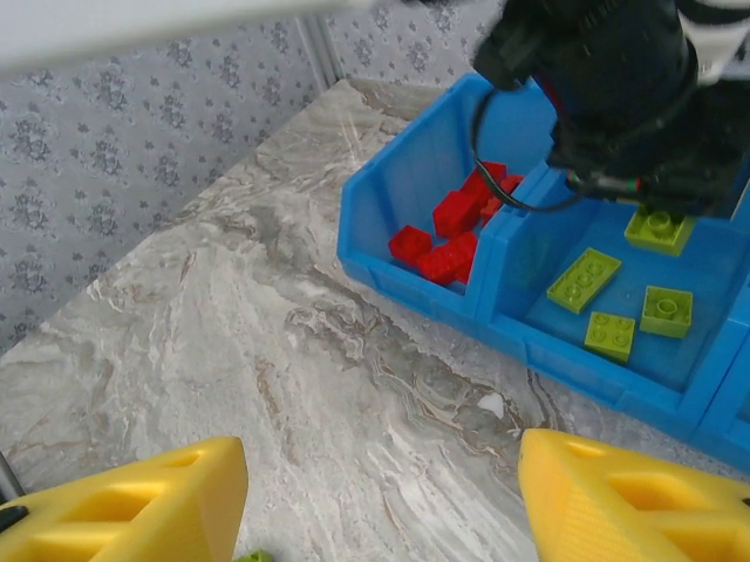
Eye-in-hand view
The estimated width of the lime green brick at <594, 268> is 34 millimeters.
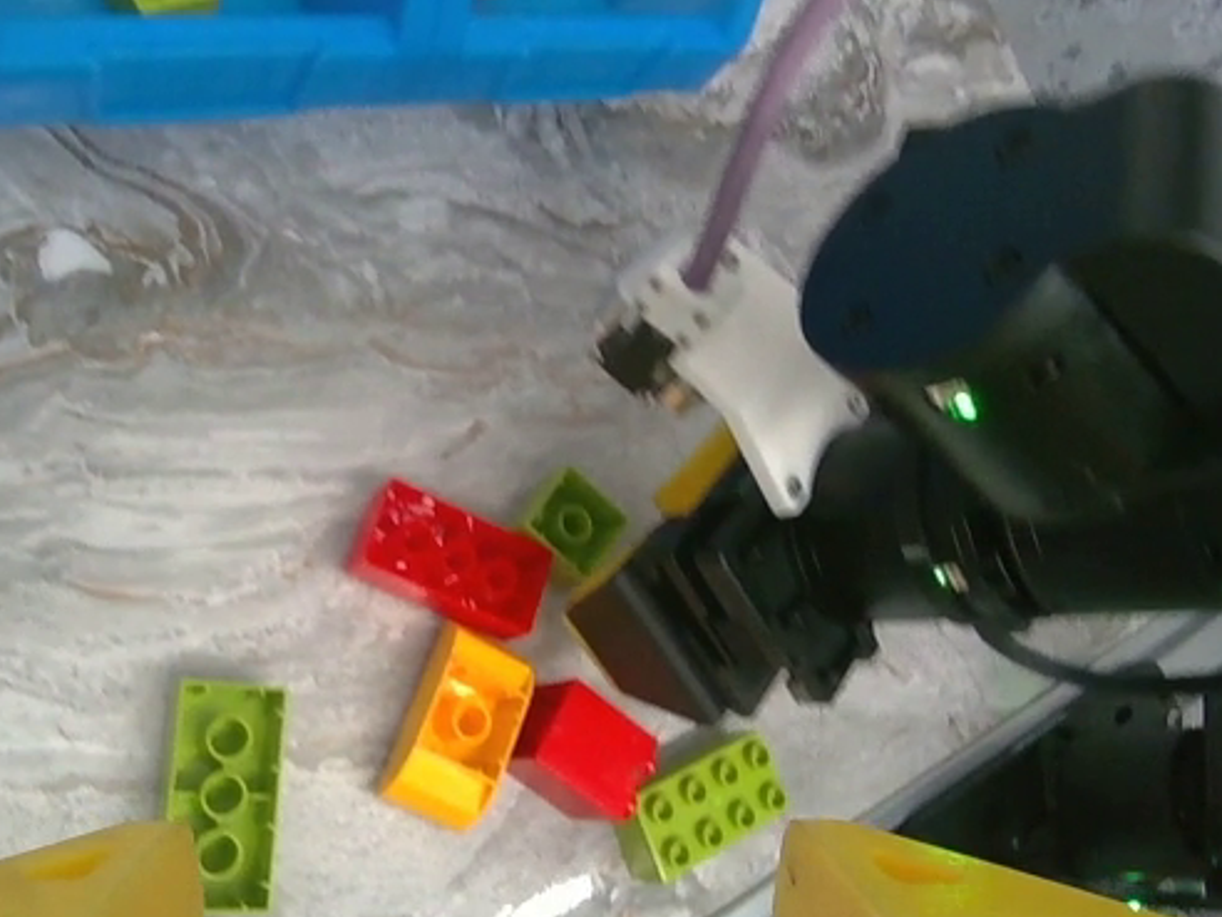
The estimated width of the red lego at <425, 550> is 33 millimeters.
